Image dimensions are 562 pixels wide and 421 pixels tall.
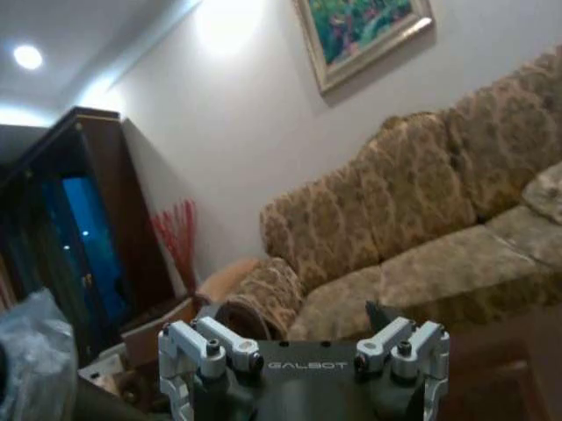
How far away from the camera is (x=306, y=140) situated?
216.6cm

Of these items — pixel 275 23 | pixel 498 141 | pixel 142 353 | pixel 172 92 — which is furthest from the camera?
pixel 172 92

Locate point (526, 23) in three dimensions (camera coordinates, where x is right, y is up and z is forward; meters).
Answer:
(1.432, 0.855, 1.666)

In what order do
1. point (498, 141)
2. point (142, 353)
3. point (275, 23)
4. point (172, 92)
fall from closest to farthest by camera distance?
point (498, 141) < point (142, 353) < point (275, 23) < point (172, 92)

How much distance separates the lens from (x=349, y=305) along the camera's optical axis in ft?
4.369

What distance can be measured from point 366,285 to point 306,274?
0.476 metres

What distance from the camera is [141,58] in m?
2.539

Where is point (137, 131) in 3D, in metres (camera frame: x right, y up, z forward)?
(-1.365, 0.598, 2.644)

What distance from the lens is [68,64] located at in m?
2.574

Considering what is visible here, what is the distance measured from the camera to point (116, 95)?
267.4 cm

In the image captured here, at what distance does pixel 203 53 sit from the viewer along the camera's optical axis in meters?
2.354

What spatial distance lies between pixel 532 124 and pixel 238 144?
6.141 feet

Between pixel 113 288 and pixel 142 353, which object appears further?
pixel 113 288

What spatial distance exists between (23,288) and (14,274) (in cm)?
14.9

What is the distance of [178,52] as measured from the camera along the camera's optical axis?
2.422 meters

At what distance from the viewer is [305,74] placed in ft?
6.949

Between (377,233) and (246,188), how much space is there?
1.113 meters

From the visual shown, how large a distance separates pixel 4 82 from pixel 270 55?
7.506 feet

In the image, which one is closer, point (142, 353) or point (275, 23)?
point (142, 353)

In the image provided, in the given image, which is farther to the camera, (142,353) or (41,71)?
(41,71)

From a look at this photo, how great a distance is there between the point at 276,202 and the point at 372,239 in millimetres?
678

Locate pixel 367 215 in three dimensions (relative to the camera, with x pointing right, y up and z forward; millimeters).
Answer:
(520, 5, 1761)

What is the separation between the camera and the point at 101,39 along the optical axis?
2507 mm
